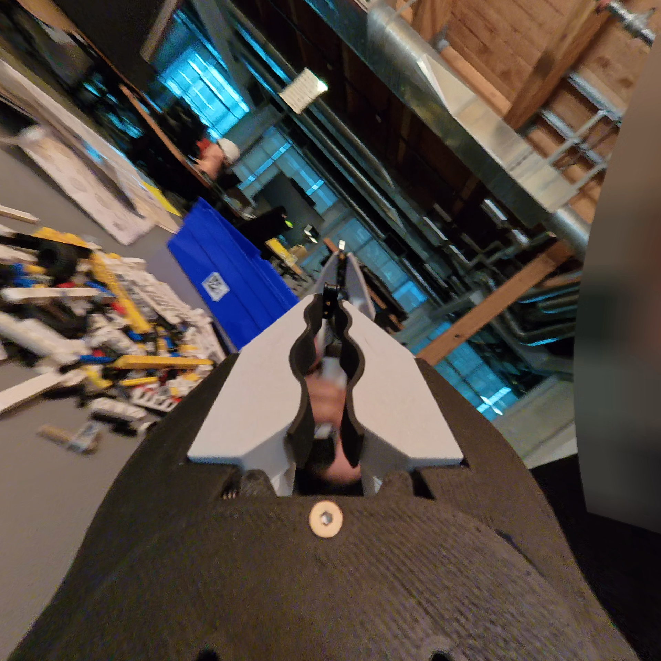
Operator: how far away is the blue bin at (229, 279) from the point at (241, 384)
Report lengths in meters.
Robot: The distance is about 0.39 m.
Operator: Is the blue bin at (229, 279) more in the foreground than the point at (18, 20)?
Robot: Yes
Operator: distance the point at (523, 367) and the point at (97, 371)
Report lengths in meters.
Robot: I'd say 5.32 m.
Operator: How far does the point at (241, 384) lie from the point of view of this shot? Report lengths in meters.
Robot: Looks like 0.08 m.
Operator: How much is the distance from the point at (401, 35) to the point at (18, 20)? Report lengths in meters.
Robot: Approximately 4.10 m.
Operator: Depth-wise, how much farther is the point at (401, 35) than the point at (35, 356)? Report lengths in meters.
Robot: 2.16 m, approximately.
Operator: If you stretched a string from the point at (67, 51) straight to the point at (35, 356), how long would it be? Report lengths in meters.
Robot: They're about 5.48 m apart.
